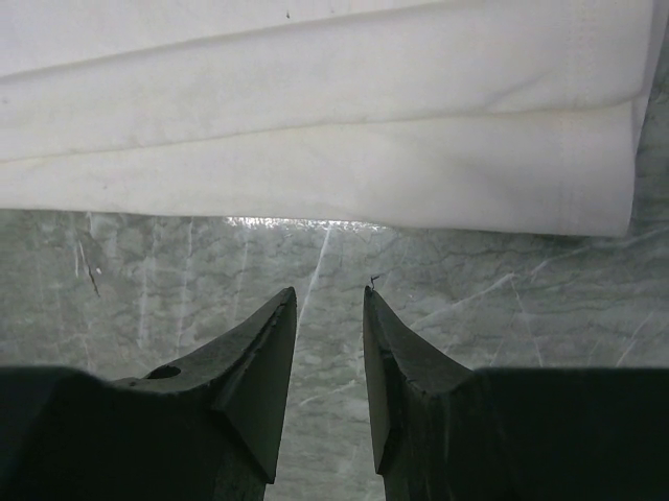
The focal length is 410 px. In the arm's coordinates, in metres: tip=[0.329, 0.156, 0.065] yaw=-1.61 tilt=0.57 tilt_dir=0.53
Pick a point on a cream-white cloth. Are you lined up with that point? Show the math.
Cream-white cloth: pixel (458, 114)
Going straight down, the gripper lands at: (369, 245)
Error right in the image ≈ 0.035 m
Error up in the image ≈ 0.060 m
Image right, in the arm's axes = (cos(yaw), sin(yaw)) = (cos(-1.61), sin(-1.61)) = (-0.039, -0.999)
Image up, in the arm's axes = (-sin(yaw), cos(yaw)) = (0.999, -0.039)
Move = error right × image right + error up × image up = 0.035 × (-0.039, -0.999) + 0.060 × (0.999, -0.039) = (0.059, -0.037) m
Goal = tip + move = (0.329, 0.156) + (0.059, -0.037) = (0.388, 0.119) m
Length of the move = √(0.059² + (-0.037)²) = 0.070 m
Lined up (within 0.02 m)? 0.070 ≥ 0.02, so no
